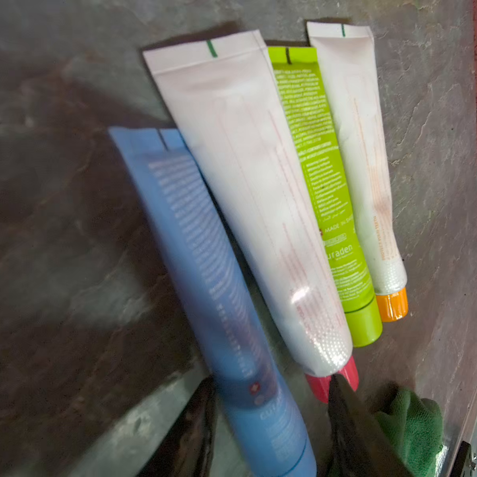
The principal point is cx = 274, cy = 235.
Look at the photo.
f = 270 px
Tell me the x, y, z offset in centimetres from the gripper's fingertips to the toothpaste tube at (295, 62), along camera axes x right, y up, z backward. (1.1, 13.1, -3.7)
